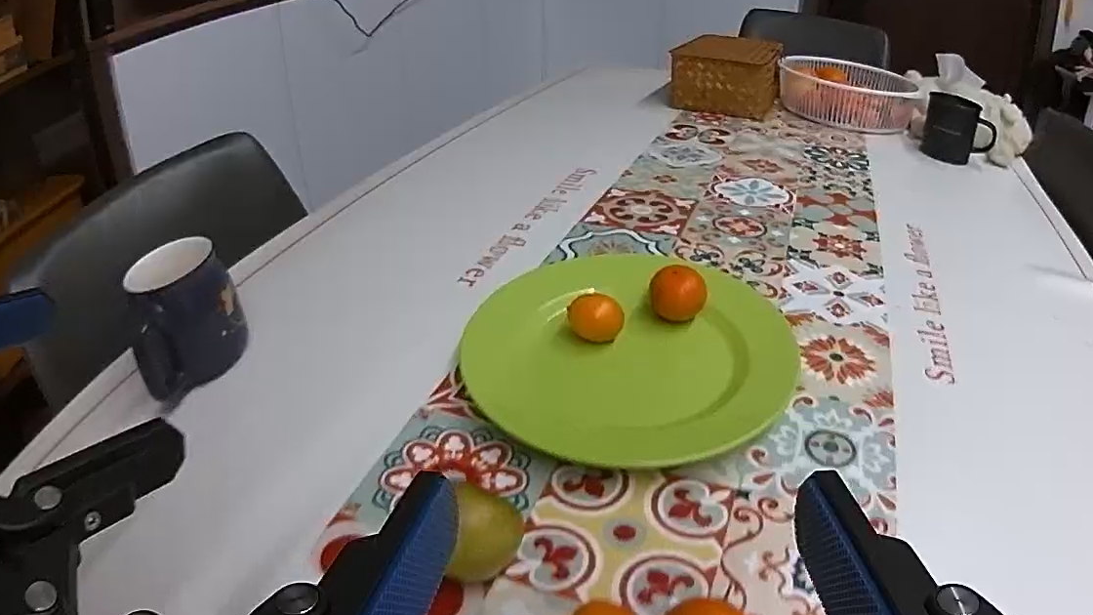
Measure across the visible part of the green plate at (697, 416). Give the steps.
True span ≈ 21.8 cm
Opposite edges: (455, 367), (801, 356)
Apparent span = sqrt((801 - 455)^2 + (367 - 356)^2) = 346 px
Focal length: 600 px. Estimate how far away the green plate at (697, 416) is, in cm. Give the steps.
Distance = focal length * true span / apparent span = 600 * 21.8 / 346 = 37.8 cm
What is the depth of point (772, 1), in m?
1.707
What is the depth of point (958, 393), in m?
0.377
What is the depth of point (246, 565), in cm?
25.0
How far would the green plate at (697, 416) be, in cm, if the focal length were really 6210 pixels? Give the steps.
Distance = focal length * true span / apparent span = 6210 * 21.8 / 346 = 391.3 cm
